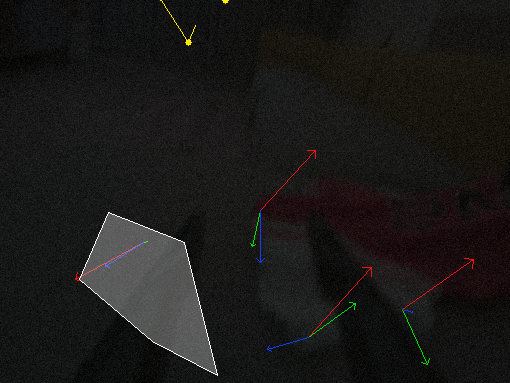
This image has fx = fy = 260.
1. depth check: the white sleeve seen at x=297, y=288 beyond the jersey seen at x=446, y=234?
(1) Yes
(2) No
(2) No
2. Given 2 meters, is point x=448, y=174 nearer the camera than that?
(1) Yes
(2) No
(1) Yes
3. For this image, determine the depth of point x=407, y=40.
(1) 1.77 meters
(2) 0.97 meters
(1) 1.77 meters
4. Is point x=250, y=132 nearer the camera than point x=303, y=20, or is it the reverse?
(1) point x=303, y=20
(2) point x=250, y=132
(2) point x=250, y=132
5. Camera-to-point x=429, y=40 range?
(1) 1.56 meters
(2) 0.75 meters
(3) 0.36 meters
(1) 1.56 meters
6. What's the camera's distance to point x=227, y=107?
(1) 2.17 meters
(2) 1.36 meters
(1) 2.17 meters
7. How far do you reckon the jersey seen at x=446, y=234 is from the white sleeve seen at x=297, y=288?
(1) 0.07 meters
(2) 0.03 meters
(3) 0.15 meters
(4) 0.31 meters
(3) 0.15 meters
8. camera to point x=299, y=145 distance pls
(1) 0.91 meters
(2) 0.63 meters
(2) 0.63 meters
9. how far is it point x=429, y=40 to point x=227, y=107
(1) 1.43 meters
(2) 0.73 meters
(1) 1.43 meters
